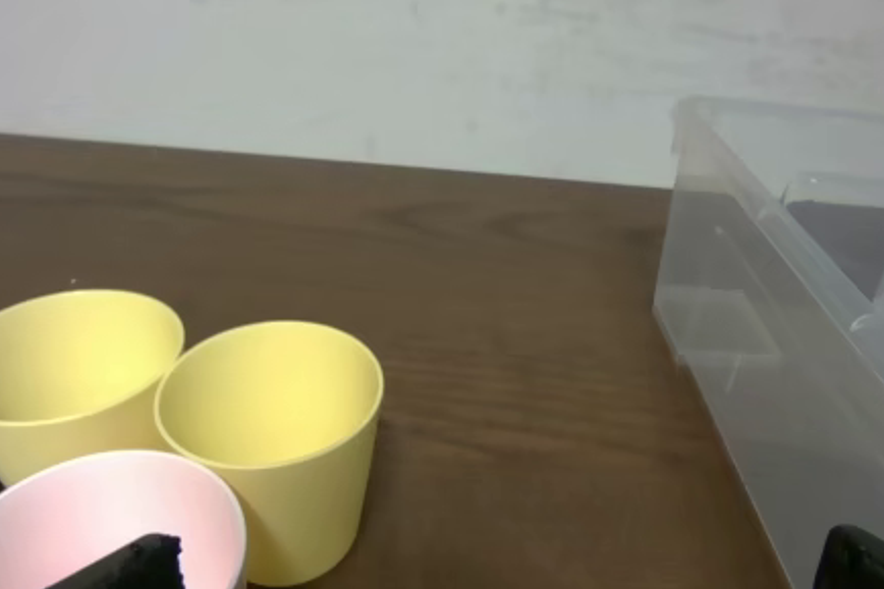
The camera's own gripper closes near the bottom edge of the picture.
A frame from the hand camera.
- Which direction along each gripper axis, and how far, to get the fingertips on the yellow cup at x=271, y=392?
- 8.9 cm left, then 7.1 cm down, then 16.4 cm forward
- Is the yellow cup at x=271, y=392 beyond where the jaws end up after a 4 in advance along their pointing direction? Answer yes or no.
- Yes
